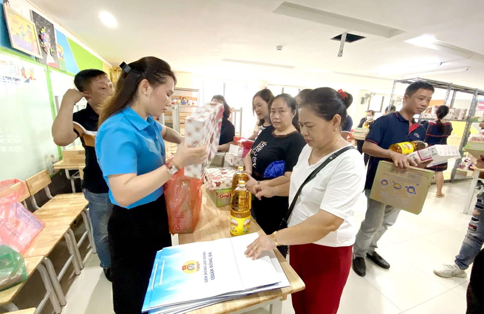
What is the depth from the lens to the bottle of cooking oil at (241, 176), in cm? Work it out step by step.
Opposite edges: (244, 167), (231, 190)
Real size across the view ≈ 15.6 cm
Size in the image = √((244 - 231)² + (190 - 167)²) = 26 px
Focal length ≈ 200 px
Distance from the camera = focal length · real size / size in the image = 200 · 15.6 / 26 = 120.0 cm
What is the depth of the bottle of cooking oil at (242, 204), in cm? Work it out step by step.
Opposite edges: (241, 179), (240, 235)
Real size across the view ≈ 26.1 cm
Size in the image = √((241 - 240)² + (235 - 179)²) = 56 px
Distance from the camera = focal length · real size / size in the image = 200 · 26.1 / 56 = 93.2 cm
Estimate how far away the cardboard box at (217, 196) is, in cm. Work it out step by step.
Opposite edges: (206, 191), (231, 191)
Real size across the view ≈ 15.7 cm
Size in the image = 231 - 206 = 25 px
Distance from the camera = focal length · real size / size in the image = 200 · 15.7 / 25 = 125.6 cm
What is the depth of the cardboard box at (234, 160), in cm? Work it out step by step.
Opposite edges: (224, 157), (244, 164)
Real size across the view ≈ 17.9 cm
Size in the image = √((244 - 224)² + (164 - 157)²) = 21 px
Distance from the camera = focal length · real size / size in the image = 200 · 17.9 / 21 = 170.5 cm
